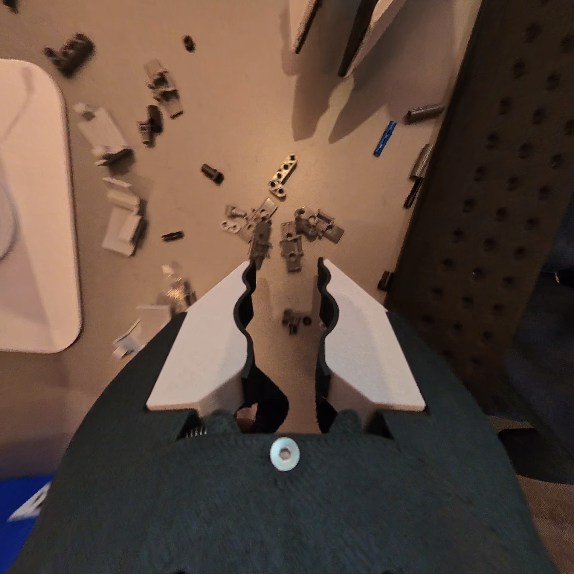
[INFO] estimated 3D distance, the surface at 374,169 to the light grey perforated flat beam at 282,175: 7.1 centimetres
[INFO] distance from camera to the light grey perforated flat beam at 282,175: 18.3 centimetres
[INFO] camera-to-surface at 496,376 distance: 18.7 centimetres
